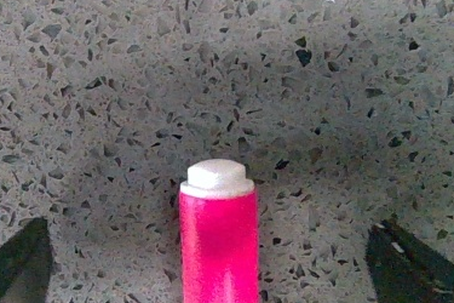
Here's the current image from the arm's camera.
(1) Which way is the pink pen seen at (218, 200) from the hand, and how far along each of the hand's axes?
Solution: I'd say 0.3 cm right, 1.2 cm up and 0.4 cm back.
